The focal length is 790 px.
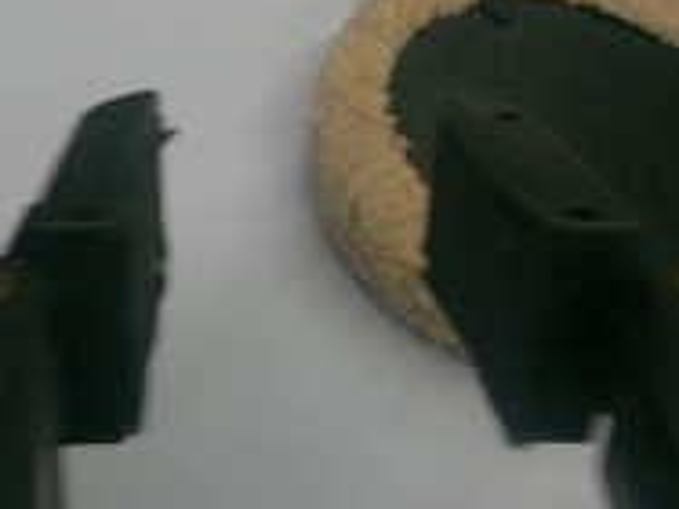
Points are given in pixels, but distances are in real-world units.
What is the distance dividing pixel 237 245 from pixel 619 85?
116 mm

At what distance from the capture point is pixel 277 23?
0.266 m

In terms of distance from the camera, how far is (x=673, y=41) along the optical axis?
0.236 meters

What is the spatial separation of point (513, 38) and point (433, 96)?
35 mm

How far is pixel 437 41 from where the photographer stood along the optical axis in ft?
0.747

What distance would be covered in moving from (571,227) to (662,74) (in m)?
0.174

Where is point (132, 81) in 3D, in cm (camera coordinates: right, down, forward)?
(-6.7, -5.5, 24.5)

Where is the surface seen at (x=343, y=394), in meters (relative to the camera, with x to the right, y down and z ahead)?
(0.000, 0.034, 0.200)

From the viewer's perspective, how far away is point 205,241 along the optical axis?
0.217 m

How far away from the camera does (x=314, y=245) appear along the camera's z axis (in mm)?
222

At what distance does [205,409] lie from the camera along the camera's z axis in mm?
193

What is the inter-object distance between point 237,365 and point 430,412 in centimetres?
4.9

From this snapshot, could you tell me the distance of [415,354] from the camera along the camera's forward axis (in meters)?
0.208

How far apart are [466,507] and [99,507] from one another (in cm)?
8.4

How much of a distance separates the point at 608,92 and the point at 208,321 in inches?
4.99

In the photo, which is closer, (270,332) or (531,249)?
(531,249)

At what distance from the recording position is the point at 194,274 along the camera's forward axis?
21.2cm

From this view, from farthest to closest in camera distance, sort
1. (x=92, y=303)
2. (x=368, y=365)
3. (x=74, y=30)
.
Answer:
1. (x=74, y=30)
2. (x=368, y=365)
3. (x=92, y=303)

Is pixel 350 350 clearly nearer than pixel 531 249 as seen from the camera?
No

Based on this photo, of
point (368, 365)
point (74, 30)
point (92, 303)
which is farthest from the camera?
point (74, 30)

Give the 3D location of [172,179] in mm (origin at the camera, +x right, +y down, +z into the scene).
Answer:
(-49, -22, 227)

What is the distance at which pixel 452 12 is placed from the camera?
0.768ft

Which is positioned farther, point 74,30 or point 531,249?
point 74,30
